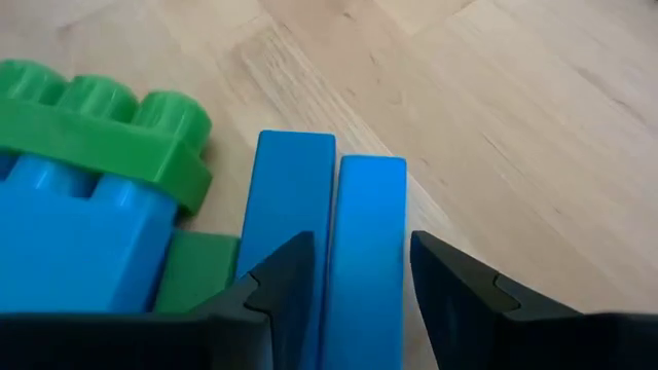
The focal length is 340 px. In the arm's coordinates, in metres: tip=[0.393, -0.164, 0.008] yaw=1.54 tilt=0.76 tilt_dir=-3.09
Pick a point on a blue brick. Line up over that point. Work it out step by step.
Blue brick: at (368, 247)
Where the gripper would land: (364, 245)
Offset right in the image ≈ 0.001 m
Offset up in the image ≈ -0.001 m
Image right, in the arm's axes = (cos(yaw), sin(yaw)) = (cos(1.54), sin(1.54)) = (0.031, 1.000)
Image up, in the arm's axes = (-sin(yaw), cos(yaw)) = (-1.000, 0.031)
Move = offset right × image right + offset up × image up = 0.001 × (0.031, 1.000) + (-0.001) × (-1.000, 0.031) = (0.001, 0.001) m
Target = tip + move = (0.393, -0.164) + (0.001, 0.001) = (0.394, -0.163) m
Distance to move = √(0.001² + 0.001²) = 0.001 m
Lined up before moving (within 0.02 m)? 0.001 < 0.02, so yes
